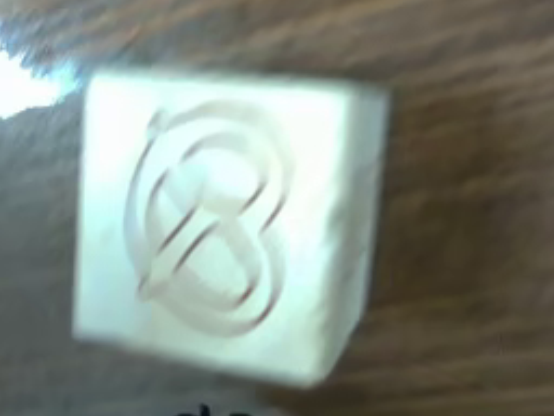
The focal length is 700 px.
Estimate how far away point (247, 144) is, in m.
0.070
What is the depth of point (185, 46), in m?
0.104
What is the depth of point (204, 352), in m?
0.074
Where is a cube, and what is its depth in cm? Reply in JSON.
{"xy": [232, 161], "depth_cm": 7.1}
